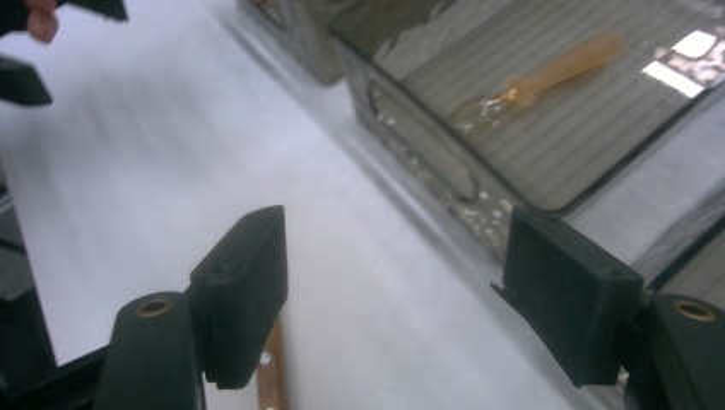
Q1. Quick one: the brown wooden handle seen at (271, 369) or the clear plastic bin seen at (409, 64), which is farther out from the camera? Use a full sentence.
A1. Looking at the clear plastic bin seen at (409, 64) and the brown wooden handle seen at (271, 369), the one further back is the clear plastic bin.

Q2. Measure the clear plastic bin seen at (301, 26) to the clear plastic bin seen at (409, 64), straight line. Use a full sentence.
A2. The actual distance between the clear plastic bin seen at (301, 26) and the clear plastic bin seen at (409, 64) is close to 8.0cm.

